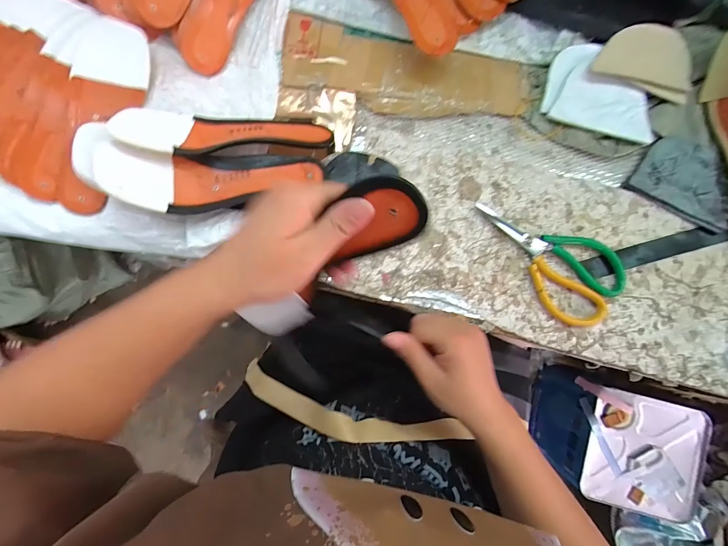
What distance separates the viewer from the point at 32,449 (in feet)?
0.69

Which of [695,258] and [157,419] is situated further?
[157,419]

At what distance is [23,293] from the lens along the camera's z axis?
2.814 ft

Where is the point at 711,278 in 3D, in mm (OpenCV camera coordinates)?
(434, 6, 422)

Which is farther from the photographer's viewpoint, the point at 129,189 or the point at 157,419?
the point at 157,419

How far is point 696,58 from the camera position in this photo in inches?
17.48

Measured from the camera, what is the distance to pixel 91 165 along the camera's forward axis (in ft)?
1.18

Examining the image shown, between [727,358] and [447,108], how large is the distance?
446 millimetres

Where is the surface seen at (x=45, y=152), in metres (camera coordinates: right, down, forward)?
(-0.387, -0.147, 0.411)

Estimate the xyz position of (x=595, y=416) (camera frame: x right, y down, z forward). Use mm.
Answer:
(538, 333, 787)

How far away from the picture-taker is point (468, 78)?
17.71 inches

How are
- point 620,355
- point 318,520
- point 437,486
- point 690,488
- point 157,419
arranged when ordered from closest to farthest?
1. point 318,520
2. point 437,486
3. point 620,355
4. point 690,488
5. point 157,419

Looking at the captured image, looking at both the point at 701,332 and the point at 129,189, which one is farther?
the point at 701,332

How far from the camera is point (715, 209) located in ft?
1.40

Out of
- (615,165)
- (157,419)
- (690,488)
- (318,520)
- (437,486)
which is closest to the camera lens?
(318,520)

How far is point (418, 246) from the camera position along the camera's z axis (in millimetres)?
424

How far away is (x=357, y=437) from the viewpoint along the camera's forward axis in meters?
0.35

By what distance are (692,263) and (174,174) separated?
63.4 centimetres

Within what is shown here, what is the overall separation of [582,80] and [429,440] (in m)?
0.48

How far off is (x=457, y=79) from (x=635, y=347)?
40.0cm

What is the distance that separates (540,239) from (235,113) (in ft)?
1.38

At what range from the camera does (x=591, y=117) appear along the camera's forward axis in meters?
0.43

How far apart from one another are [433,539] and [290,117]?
0.46 metres
